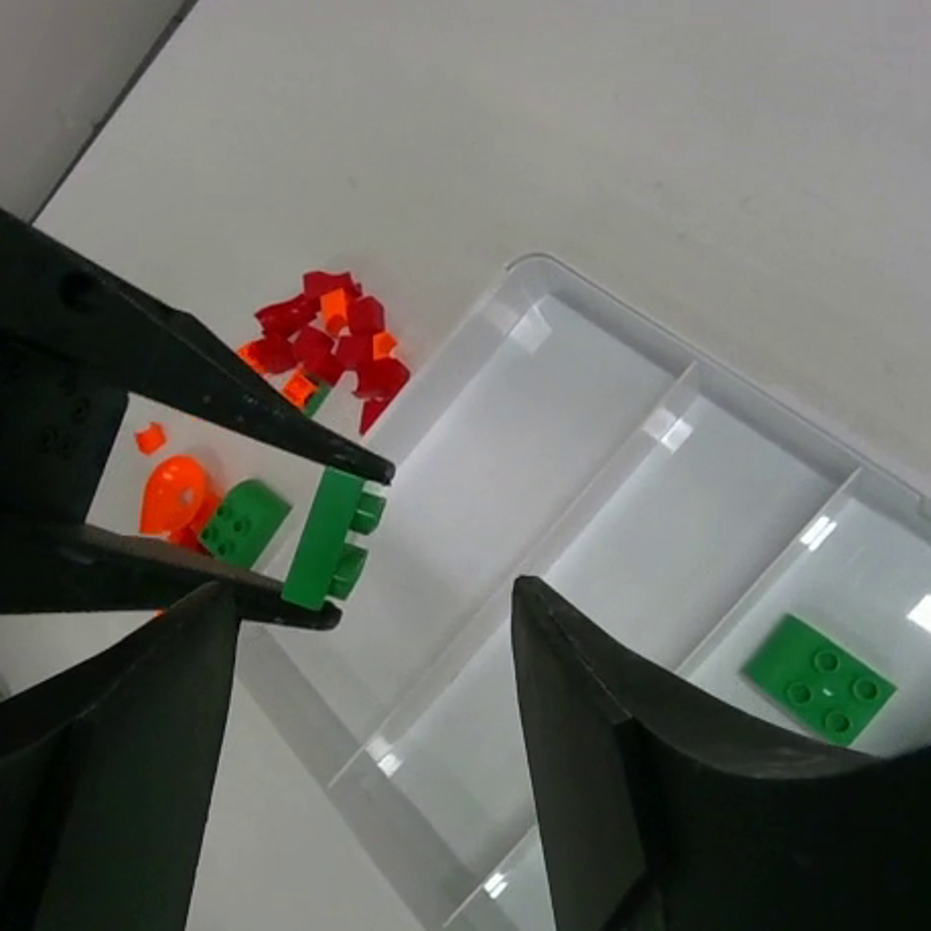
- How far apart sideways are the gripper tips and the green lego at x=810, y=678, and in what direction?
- Right: 0.165 m
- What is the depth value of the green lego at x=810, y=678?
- About 0.310 m
